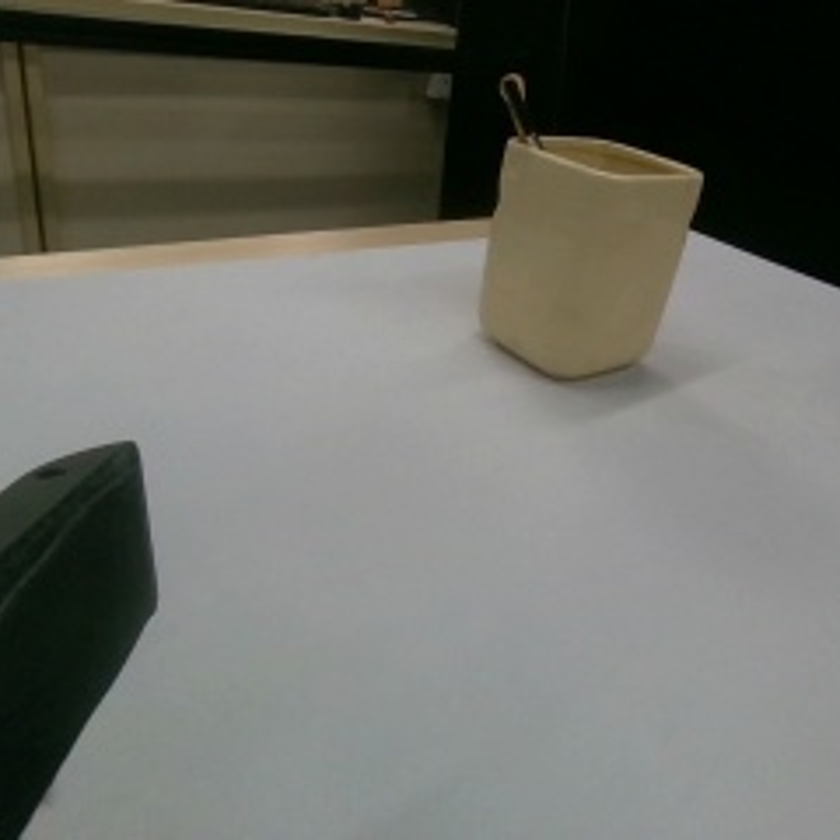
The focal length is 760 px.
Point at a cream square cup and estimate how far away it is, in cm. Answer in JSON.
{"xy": [596, 201], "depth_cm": 35.5}
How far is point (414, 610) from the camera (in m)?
0.245
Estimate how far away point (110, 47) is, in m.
1.013
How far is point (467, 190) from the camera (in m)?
1.506
